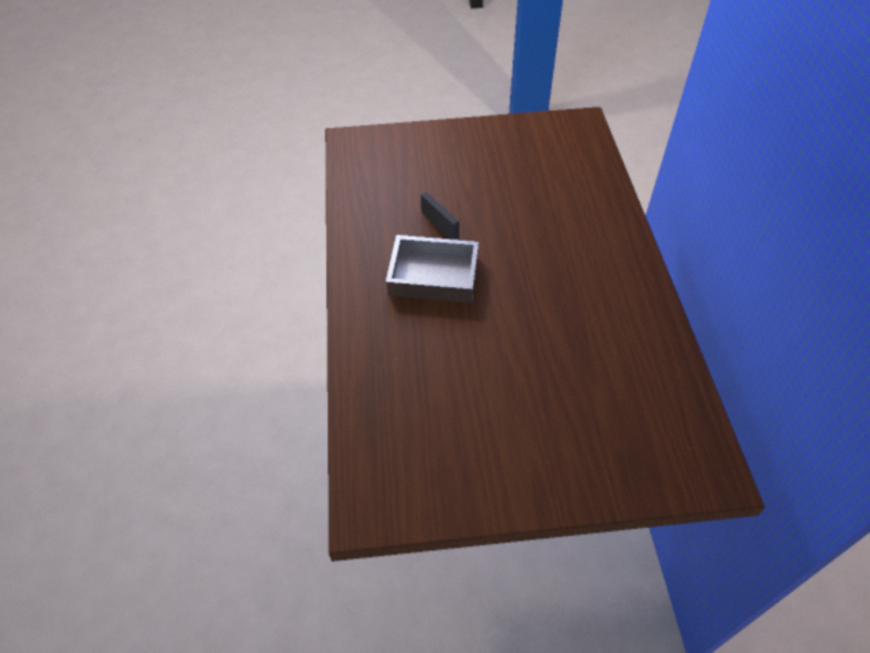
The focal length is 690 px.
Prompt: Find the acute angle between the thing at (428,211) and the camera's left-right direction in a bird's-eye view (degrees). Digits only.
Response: 53

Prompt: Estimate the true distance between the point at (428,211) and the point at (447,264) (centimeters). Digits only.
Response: 11.2

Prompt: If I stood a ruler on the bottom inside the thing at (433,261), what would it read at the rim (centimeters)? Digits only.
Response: 2.7

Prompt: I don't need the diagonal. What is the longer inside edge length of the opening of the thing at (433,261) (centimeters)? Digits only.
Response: 11.8

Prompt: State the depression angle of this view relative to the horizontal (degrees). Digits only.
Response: 53

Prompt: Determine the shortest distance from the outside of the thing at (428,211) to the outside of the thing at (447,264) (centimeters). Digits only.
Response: 2.6

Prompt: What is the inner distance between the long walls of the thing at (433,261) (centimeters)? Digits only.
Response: 8.4

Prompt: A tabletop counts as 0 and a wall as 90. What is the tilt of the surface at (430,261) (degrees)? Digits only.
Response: 0

